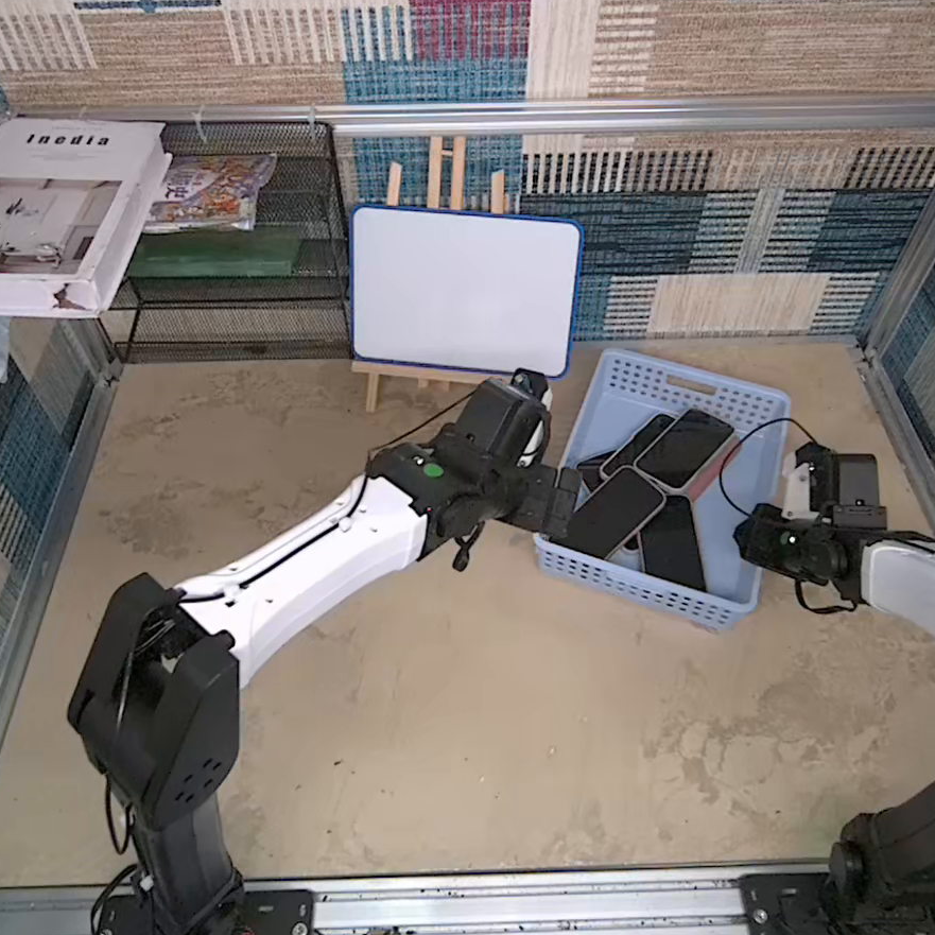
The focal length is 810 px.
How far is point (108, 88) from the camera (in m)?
0.93
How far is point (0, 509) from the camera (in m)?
0.99
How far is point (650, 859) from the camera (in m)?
0.80
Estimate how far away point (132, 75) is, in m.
0.92
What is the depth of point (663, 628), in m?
0.94
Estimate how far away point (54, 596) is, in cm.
97.7
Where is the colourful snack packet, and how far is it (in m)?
(219, 193), 0.858 m
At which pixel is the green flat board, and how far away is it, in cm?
(275, 252), 102.9 cm
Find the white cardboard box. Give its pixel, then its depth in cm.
(48, 215), 76.6 cm
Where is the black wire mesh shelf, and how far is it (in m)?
(276, 291), 1.170 m
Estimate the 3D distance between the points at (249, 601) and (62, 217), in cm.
47.9
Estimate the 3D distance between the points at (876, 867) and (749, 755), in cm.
20.9
